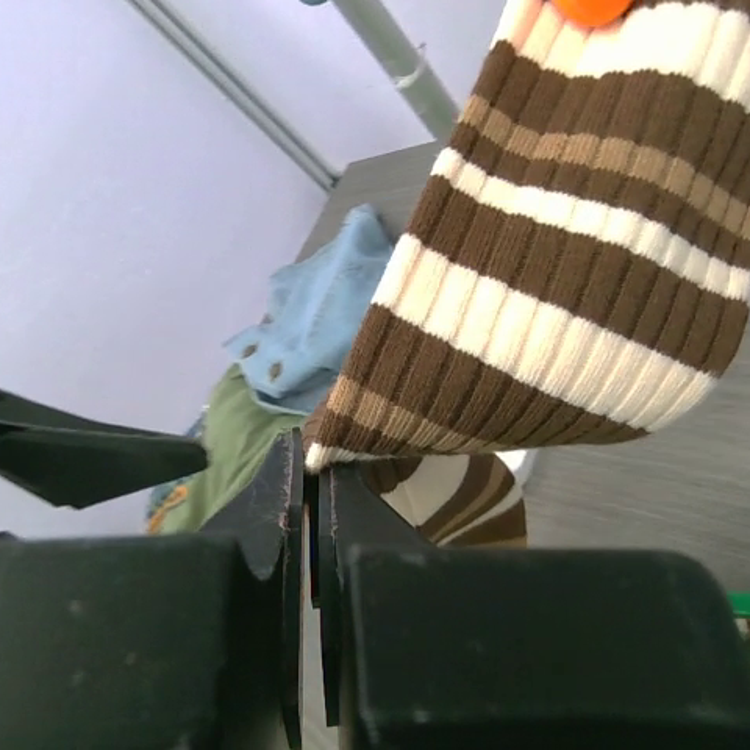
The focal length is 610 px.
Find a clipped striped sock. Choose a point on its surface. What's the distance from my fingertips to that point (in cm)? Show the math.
Where the fingertips would meet: at (317, 448), depth ≈ 14.9 cm
Clipped striped sock: at (577, 282), depth ≈ 11.0 cm
Forward = object depth − fingertip depth = 11.0 − 14.9 = -3.9 cm
Right of the fingertips ≈ 4.8 cm
Down from the fingertips ≈ -3.5 cm
Total distance = √(forward² + right² + down²) = √((-3.9)² + 4.8² + (-3.5)²) = 7.1 cm
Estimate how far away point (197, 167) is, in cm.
89.7
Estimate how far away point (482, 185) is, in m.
0.115
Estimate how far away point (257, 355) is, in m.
0.719
